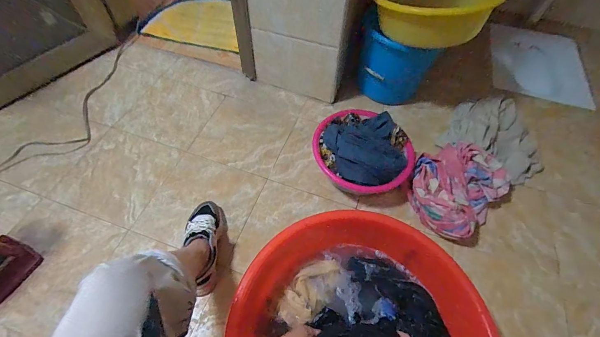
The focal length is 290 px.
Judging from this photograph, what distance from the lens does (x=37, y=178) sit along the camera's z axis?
0.868 m

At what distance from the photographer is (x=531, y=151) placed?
1054 mm

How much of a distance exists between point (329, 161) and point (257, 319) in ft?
1.526

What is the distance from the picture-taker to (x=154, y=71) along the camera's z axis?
3.769ft

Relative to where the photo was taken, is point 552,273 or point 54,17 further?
point 54,17

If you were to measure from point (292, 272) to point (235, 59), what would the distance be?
36.98 inches

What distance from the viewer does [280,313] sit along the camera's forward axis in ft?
2.210

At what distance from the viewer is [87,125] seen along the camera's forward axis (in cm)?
98.1

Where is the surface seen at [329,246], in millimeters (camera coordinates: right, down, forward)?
(76, 206, 766)

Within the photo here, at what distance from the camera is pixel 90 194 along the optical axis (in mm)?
877

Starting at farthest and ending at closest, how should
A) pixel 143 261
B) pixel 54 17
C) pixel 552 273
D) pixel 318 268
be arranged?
pixel 54 17 > pixel 552 273 > pixel 318 268 > pixel 143 261

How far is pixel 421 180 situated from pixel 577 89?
3.904 ft

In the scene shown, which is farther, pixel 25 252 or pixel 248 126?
pixel 248 126

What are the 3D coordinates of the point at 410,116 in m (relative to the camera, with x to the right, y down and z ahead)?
(0.418, -0.196, 1.102)

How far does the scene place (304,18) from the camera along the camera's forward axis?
0.930 meters

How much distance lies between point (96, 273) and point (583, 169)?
145.0cm

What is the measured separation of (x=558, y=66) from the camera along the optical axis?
59.34 inches

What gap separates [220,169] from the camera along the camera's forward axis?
94.2 centimetres

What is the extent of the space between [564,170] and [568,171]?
1.2cm

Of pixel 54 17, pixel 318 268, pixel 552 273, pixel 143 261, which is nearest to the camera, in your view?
pixel 143 261

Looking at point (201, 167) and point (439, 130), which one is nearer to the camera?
point (201, 167)

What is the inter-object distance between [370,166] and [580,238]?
696 mm

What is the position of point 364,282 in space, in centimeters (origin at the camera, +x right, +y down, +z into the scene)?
(16.2, 28.6, 72.4)
